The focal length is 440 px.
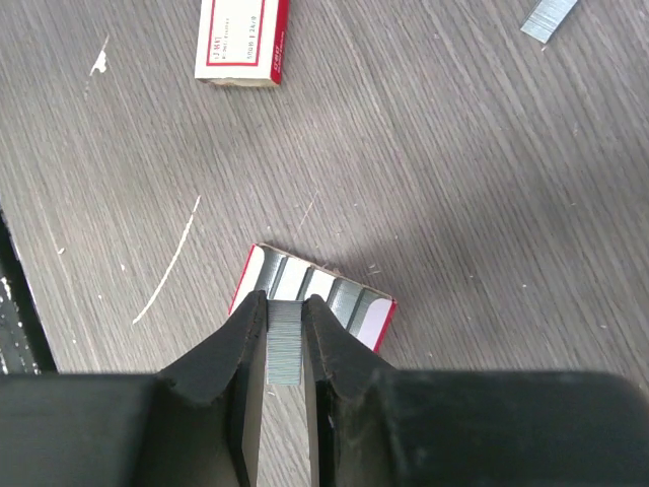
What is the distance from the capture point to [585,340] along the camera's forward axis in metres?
0.184

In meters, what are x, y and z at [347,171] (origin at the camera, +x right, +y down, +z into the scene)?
(0.010, -0.033, 0.204)

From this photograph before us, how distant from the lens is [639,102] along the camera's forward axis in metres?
0.178

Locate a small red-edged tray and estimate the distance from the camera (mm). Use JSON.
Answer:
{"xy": [382, 317], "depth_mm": 193}

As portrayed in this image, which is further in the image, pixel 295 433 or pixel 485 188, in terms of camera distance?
pixel 295 433

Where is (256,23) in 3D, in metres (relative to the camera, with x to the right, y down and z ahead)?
(-0.031, -0.100, 0.199)

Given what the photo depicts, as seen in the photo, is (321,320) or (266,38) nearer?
(321,320)

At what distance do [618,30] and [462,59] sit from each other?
0.057 metres

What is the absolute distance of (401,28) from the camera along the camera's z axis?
0.196 metres

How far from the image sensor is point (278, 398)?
215 millimetres

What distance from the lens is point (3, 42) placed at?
0.247m

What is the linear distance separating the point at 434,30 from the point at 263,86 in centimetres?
8.0

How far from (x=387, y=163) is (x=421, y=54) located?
4.9cm

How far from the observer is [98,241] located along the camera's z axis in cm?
23.6

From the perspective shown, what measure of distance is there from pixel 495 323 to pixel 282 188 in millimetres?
113

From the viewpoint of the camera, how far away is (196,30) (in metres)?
0.219

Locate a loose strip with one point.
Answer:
(549, 18)

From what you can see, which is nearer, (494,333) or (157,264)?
(494,333)

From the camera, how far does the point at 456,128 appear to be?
193 mm
